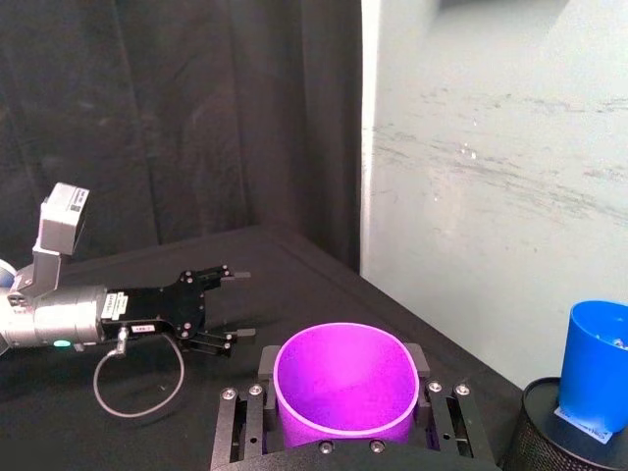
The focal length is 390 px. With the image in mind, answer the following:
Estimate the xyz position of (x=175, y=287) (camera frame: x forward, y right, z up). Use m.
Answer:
(0.418, -0.150, -0.055)

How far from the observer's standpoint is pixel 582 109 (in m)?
0.57

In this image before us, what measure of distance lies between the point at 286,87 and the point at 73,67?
1.361 feet

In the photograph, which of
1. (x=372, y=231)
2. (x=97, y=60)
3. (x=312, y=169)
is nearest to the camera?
(x=97, y=60)

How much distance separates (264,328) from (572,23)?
630 mm

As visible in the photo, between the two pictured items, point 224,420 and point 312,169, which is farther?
point 312,169

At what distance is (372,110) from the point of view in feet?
3.29

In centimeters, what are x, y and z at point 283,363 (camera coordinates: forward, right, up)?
(14.9, -1.2, -4.9)

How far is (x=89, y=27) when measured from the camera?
0.63 metres

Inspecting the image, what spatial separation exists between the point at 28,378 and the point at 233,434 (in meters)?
0.48

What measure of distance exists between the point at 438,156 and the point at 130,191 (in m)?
0.64

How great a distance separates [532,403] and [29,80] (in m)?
0.81

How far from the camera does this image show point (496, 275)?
0.77m

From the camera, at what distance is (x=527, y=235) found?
68.9 cm

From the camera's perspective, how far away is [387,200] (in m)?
1.03

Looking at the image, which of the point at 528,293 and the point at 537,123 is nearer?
the point at 537,123

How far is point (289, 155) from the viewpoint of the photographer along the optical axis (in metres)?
0.94

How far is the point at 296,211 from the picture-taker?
1.01 meters

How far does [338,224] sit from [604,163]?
2.133 feet

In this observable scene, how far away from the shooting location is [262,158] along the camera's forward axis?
0.90 meters

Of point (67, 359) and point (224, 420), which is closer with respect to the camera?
point (224, 420)

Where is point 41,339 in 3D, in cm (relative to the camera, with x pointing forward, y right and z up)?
(35.9, -25.5, -9.7)

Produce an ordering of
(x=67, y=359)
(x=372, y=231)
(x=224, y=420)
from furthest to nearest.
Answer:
1. (x=372, y=231)
2. (x=67, y=359)
3. (x=224, y=420)
